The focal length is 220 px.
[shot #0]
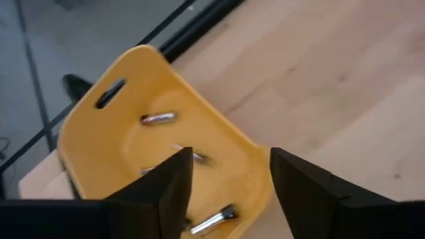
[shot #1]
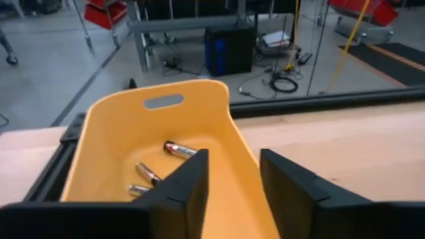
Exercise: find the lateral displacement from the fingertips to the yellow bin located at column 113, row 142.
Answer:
left by 5 inches
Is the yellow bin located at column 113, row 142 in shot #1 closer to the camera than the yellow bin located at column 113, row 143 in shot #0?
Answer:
yes
